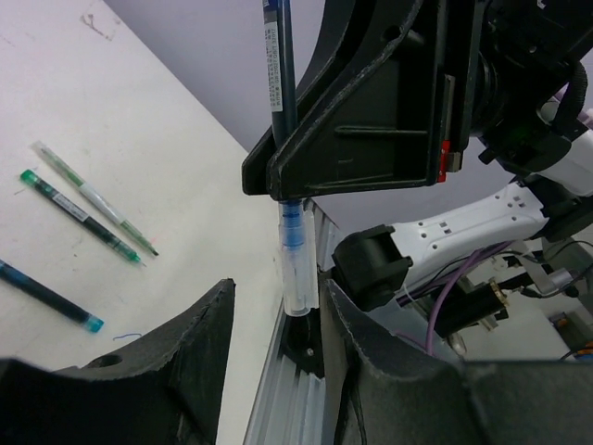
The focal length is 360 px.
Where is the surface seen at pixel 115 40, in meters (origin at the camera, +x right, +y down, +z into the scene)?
(-0.280, -0.277, 0.534)

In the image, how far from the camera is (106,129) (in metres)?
0.406

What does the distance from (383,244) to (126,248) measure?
278 mm

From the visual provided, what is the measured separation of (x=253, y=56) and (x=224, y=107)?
0.351 ft

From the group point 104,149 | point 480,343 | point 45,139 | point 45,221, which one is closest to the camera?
point 45,221

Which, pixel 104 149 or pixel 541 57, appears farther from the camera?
pixel 104 149

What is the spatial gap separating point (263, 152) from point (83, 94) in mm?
382

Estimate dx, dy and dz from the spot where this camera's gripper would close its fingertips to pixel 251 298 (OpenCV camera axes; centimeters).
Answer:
(-5.3, 6.3, 28.6)

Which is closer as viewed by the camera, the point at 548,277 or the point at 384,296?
the point at 384,296

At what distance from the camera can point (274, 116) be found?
0.133m

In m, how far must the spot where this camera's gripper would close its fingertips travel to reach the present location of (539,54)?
0.194

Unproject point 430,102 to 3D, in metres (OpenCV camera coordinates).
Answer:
(0.055, -0.053, 0.156)

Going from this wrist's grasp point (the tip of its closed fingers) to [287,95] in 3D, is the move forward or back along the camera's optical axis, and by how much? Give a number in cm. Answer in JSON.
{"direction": "back", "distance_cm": 1.8}

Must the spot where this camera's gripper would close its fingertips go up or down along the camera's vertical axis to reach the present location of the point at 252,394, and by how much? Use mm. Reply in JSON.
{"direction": "down", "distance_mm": 141}

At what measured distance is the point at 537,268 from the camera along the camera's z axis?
0.744 metres

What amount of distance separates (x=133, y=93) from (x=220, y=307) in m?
0.482

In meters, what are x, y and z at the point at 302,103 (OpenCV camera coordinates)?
(0.000, -0.050, 0.147)

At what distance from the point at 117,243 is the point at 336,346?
0.291 meters

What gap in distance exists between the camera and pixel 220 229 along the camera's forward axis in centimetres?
46.6

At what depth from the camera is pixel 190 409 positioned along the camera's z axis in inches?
3.01

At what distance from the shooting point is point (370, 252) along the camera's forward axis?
0.427 meters

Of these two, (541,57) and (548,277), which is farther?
(548,277)

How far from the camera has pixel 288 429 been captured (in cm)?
35.7

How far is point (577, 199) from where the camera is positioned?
1.376 ft

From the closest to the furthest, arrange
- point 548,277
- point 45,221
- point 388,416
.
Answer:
1. point 388,416
2. point 45,221
3. point 548,277

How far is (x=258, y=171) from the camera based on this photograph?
5.43 inches

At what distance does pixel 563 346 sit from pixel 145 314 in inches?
111.45
